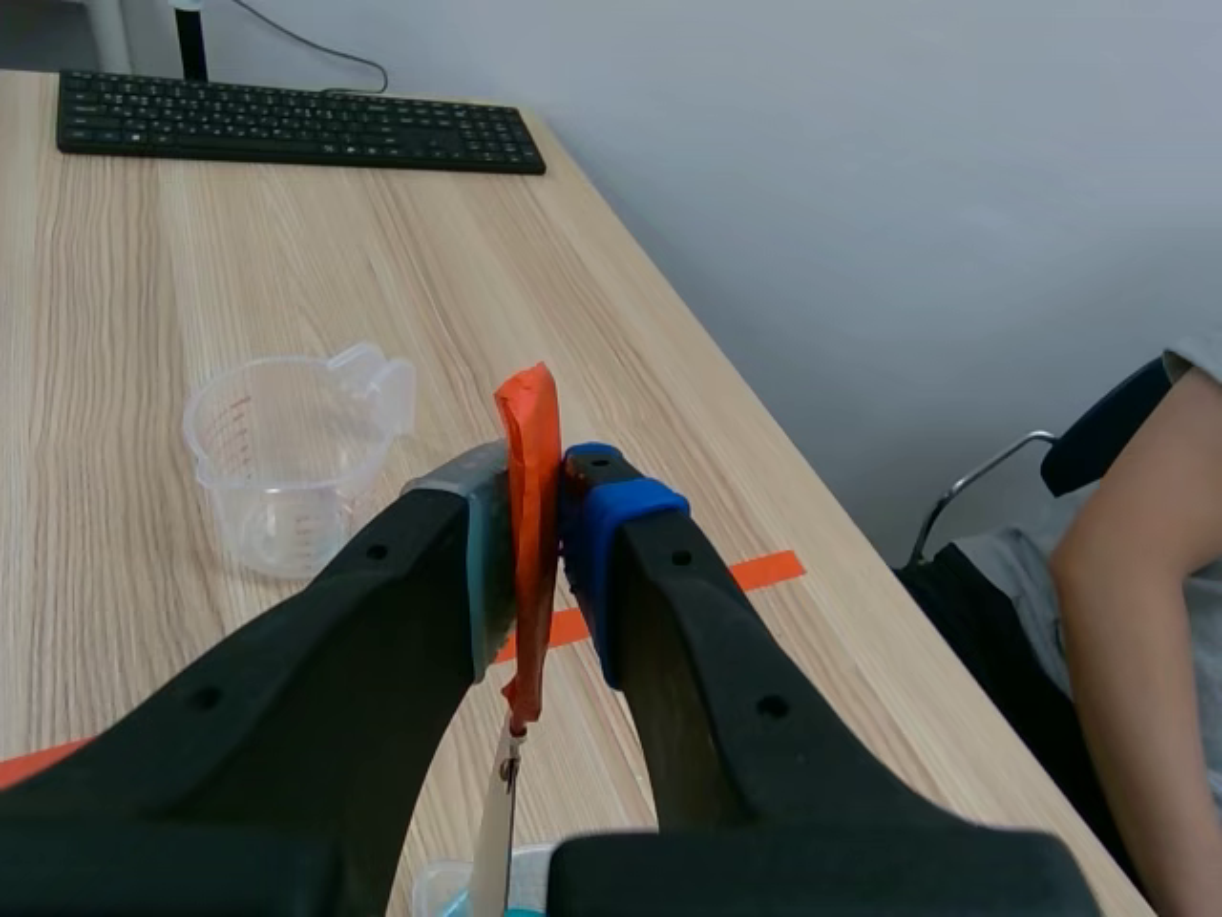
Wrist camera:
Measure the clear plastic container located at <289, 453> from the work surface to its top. 8.7 cm.
